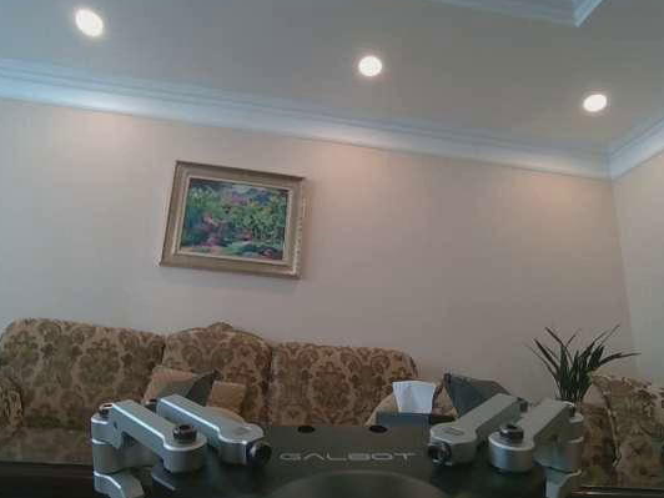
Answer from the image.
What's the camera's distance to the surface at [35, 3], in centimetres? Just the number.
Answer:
233.8
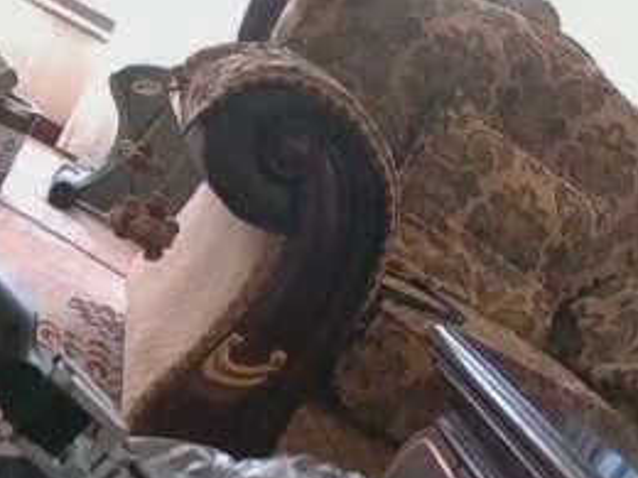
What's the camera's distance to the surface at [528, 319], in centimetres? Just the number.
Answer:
178.0
